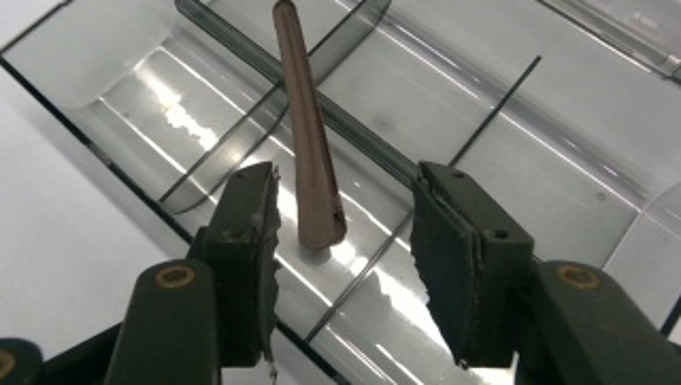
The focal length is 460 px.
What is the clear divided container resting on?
A pale, plain surface

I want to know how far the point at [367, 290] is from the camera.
about 15.7 centimeters

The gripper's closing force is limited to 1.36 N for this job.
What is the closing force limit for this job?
The closing force limit is 1.36 N.

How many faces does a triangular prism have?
A triangular prism has five faces.

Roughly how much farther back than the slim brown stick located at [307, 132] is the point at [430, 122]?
about 4.5 centimeters

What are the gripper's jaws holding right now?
Nothing, they are open

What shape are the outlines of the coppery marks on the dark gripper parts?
Round rings

